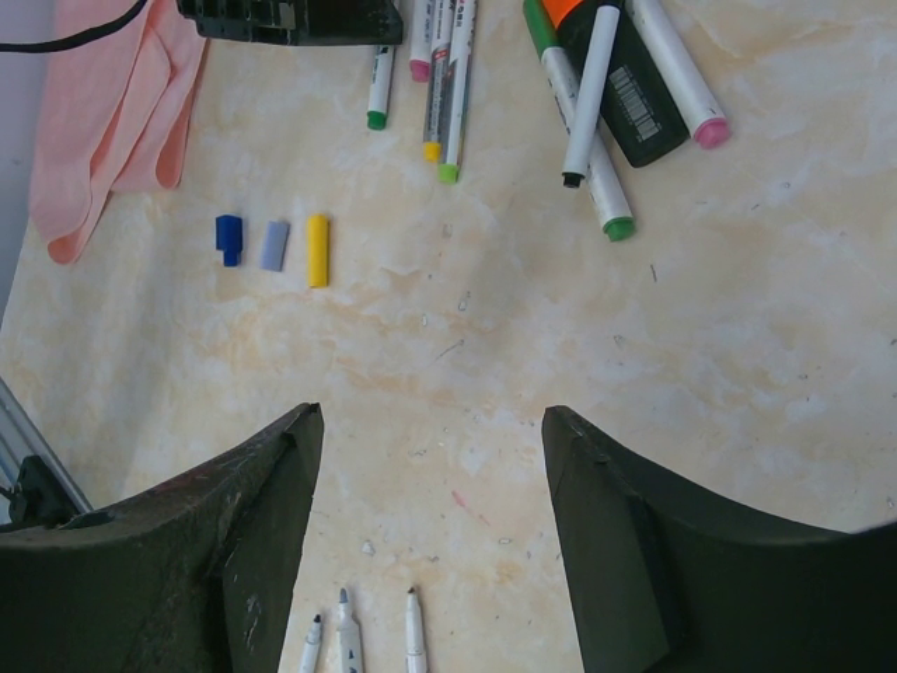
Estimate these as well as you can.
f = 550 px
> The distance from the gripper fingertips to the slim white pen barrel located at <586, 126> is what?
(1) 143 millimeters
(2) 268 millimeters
1
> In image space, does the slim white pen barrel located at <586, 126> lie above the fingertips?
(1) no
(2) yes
2
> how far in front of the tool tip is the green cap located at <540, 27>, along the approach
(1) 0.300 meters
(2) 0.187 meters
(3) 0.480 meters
2
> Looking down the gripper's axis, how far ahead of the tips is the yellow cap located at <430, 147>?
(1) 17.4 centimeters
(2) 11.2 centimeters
1
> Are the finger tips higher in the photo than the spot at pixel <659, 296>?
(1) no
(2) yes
1
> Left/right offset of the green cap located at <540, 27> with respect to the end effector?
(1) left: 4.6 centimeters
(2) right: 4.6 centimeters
2
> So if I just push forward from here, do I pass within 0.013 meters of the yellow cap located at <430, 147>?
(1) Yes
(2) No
2
